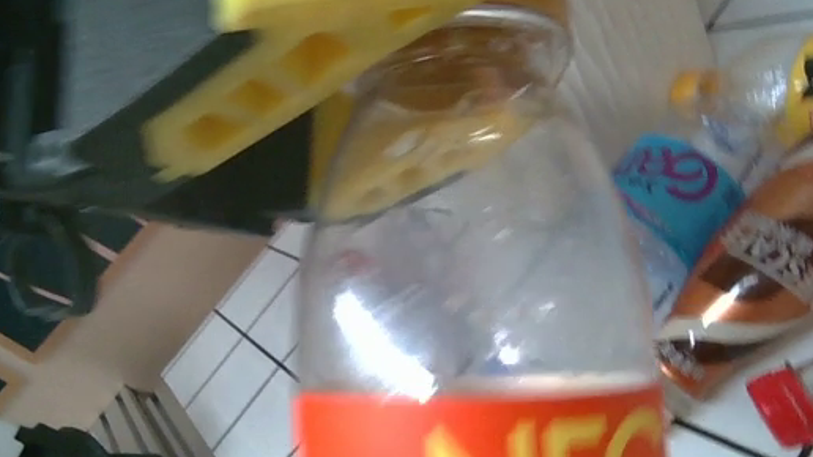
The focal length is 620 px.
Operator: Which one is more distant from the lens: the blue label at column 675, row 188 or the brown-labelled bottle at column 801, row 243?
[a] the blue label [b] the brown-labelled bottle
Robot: [a]
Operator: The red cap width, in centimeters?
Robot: 1.9 centimetres.
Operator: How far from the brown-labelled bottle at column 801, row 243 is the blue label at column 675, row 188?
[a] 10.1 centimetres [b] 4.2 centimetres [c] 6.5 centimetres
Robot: [c]
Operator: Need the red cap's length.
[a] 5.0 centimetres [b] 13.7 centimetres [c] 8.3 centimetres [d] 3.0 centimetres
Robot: [d]
